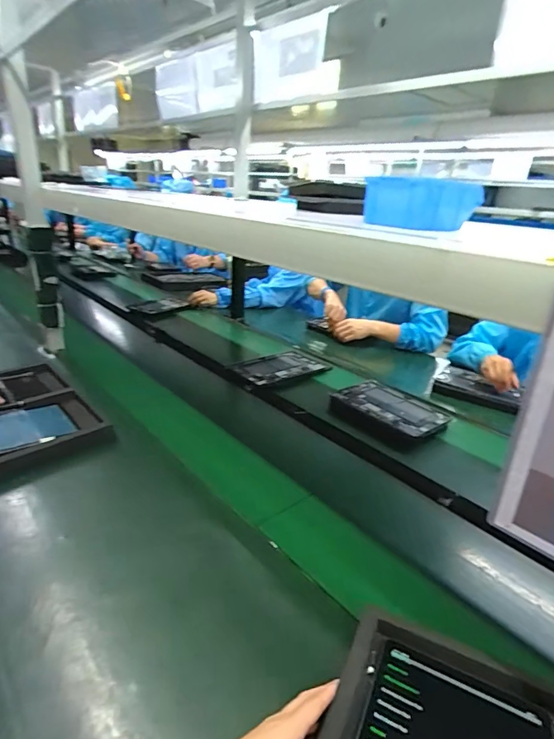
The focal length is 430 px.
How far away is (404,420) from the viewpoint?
1.00 metres

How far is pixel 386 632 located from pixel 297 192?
0.87 m

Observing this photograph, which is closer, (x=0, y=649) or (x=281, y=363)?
(x=0, y=649)

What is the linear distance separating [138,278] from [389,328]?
135.3cm

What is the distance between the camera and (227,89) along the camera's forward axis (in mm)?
1613

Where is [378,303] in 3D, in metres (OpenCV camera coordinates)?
(0.410, -0.268, 1.739)

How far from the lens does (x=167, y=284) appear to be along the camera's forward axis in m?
2.07

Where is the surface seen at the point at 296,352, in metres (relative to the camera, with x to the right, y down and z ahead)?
(0.063, -0.056, 1.406)

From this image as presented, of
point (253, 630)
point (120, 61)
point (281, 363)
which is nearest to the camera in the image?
point (253, 630)

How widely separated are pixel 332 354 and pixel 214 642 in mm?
1067

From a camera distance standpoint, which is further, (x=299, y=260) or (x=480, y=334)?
(x=480, y=334)

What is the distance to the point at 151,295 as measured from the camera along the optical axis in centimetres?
201.9

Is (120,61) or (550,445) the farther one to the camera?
(120,61)

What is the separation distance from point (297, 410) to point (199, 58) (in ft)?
4.33

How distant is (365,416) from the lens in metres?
1.03

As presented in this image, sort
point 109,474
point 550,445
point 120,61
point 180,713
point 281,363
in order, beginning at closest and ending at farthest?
point 550,445 < point 180,713 < point 109,474 < point 281,363 < point 120,61

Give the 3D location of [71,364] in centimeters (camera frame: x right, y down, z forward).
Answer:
(-59.1, -1.4, 123.8)

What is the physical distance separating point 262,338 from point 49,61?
5.555ft

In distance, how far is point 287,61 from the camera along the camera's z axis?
131.0 cm

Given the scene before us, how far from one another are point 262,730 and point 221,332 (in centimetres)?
133.7

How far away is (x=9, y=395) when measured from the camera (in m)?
1.02

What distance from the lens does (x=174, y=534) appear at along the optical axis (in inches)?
26.72

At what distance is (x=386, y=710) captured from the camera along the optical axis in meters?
0.43
